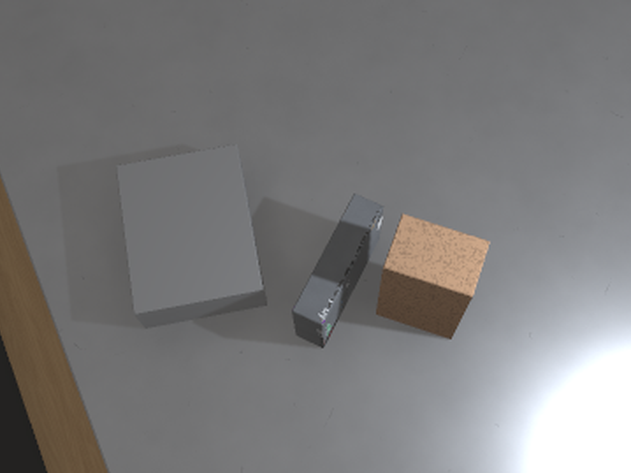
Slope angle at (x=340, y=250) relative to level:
0 deg
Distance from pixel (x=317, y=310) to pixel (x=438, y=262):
10.2 cm
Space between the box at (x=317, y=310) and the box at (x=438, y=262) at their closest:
2.2 cm
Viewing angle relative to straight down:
23 deg
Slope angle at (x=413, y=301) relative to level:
90 deg
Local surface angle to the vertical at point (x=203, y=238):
90 deg
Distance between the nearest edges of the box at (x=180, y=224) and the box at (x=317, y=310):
3.5 cm
